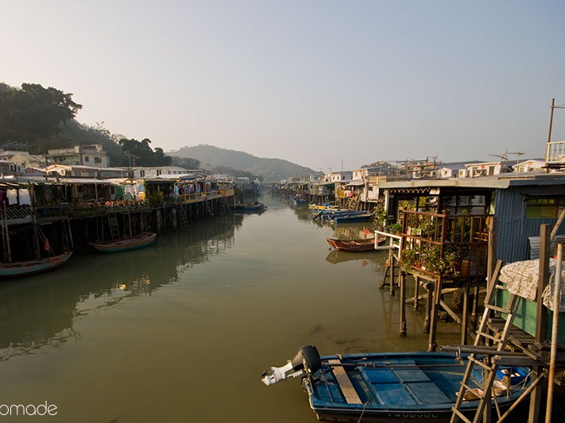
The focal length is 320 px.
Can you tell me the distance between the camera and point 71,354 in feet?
31.9

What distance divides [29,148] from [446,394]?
5918 cm

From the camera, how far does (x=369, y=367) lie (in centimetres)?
757

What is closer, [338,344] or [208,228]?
[338,344]

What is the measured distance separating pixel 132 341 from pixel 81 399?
9.29 ft

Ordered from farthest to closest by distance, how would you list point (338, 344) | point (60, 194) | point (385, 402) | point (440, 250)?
point (60, 194)
point (338, 344)
point (440, 250)
point (385, 402)

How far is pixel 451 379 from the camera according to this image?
24.2 ft

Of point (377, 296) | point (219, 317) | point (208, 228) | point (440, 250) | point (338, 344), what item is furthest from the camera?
point (208, 228)

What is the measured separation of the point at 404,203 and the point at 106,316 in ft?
43.5

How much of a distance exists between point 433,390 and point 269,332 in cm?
565

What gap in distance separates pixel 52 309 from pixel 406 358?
13.8 m

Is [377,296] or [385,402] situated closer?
[385,402]

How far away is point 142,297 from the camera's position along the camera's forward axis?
14674mm

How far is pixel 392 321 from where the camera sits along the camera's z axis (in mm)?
12062

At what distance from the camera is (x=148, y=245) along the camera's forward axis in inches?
983

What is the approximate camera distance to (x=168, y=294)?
15037 millimetres

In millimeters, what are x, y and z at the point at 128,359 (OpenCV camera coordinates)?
(-4639, 4469, 9337)

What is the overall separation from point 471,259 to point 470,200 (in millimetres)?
2760

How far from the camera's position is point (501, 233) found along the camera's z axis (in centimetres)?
829

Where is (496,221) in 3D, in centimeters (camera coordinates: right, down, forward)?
(503, 25, 761)

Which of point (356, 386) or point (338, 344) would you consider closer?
point (356, 386)

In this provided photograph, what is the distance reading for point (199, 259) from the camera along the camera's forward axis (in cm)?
2192

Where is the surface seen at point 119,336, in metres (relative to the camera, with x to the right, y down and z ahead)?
(-5.70, 4.36, 10.84)
